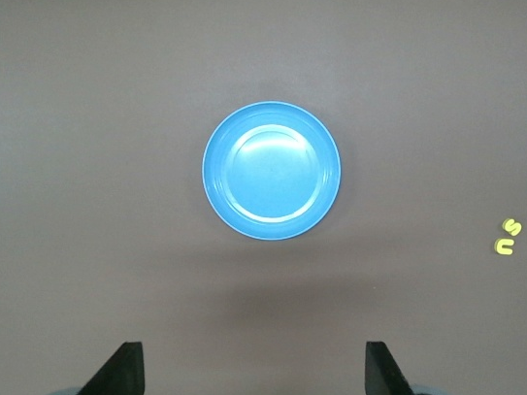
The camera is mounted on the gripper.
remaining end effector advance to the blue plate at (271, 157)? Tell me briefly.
39.6 centimetres along the approach axis.

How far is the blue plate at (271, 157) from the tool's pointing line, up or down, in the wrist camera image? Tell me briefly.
A correction of 10.1 centimetres up.

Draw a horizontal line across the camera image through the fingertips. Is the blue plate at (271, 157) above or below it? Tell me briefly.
In the camera image, the blue plate at (271, 157) is above the fingertips.

